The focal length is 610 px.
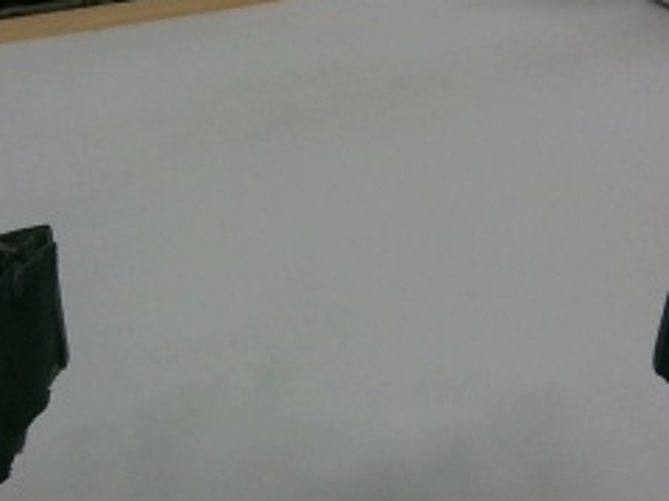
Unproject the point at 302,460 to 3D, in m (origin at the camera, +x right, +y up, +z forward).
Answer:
(-0.009, -0.057, 0.165)

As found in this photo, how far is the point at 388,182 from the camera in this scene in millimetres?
262

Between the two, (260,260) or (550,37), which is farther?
(550,37)

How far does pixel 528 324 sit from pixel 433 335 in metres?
0.033

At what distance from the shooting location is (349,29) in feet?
1.259

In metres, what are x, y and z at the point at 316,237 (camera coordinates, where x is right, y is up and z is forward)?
(-0.007, 0.005, 0.233)

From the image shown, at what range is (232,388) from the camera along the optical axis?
0.181 m

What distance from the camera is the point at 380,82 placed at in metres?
0.331

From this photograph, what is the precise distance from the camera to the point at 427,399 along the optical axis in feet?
0.598

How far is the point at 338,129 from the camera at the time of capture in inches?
11.52

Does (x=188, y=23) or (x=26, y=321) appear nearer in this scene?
(x=26, y=321)

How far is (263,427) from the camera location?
0.172 m

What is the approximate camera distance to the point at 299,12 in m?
0.403

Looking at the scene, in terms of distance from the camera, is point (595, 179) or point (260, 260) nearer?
point (260, 260)

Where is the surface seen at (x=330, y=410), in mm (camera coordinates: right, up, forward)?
(-1, -46, 178)

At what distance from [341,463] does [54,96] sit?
0.245 meters

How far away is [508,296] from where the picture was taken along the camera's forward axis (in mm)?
216

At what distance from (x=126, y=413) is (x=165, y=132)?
0.504ft

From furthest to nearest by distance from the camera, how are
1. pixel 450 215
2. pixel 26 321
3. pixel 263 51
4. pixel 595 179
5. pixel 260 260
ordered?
pixel 263 51 → pixel 595 179 → pixel 450 215 → pixel 260 260 → pixel 26 321

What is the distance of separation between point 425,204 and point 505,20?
0.716 ft

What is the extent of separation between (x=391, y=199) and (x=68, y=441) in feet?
0.496

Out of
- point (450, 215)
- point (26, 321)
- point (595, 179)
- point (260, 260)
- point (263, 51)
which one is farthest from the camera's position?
point (263, 51)

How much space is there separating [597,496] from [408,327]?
0.071m
